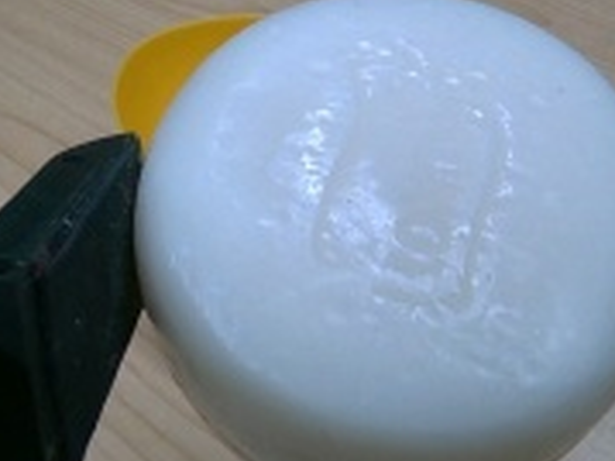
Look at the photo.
How far is the bowl at pixel (163, 73) away from pixel (73, 98)?
Options: 15cm | 8cm | 4cm | 2cm

8cm

How much more remote from the camera is the bowl at pixel (163, 73) than pixel (417, 201)?
Options: 14cm | 50cm | 27cm

14cm

closer one? pixel (548, 301) / pixel (180, 393)
Options: pixel (180, 393) | pixel (548, 301)

pixel (548, 301)

At what distance from the camera does pixel (73, 98) appear?
Options: 28cm | 42cm

28cm

